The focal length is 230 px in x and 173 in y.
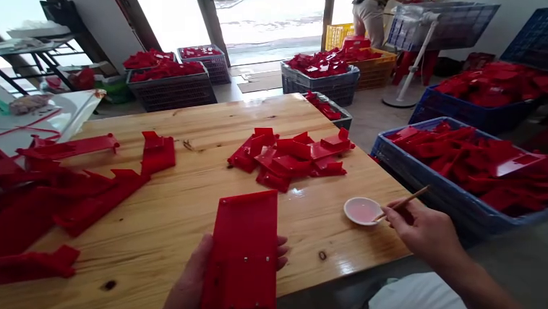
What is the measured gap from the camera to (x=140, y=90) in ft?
6.110

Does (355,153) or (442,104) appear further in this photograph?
(442,104)

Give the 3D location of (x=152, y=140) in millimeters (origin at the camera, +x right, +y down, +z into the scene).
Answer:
(-322, -50, 620)

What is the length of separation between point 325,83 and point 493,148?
124.9cm

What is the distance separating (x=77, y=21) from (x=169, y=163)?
2.644m

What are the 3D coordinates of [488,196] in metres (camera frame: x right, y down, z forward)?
(0.772, 0.200, 0.781)

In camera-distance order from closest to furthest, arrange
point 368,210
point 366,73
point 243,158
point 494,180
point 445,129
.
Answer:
point 368,210
point 243,158
point 494,180
point 445,129
point 366,73

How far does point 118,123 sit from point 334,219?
75.2 cm

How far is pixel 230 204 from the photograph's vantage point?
0.949 feet

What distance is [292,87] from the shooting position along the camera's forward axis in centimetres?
211.3

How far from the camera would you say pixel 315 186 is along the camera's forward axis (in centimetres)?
49.7

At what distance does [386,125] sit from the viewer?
172.9 cm

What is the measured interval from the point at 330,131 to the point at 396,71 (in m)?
2.427

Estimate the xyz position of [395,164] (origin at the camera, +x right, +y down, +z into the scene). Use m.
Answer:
(0.580, 0.060, 1.059)

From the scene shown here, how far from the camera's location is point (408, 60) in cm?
208.0

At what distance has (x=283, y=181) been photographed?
1.573 ft

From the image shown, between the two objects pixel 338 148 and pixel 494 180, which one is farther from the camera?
pixel 494 180

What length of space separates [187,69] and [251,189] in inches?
76.50

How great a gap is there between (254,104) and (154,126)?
1.104ft

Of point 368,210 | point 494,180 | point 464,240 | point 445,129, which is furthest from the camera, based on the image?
point 445,129

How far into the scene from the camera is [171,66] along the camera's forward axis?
1.993 metres

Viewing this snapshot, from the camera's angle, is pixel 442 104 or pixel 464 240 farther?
pixel 442 104

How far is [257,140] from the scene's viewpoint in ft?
1.847
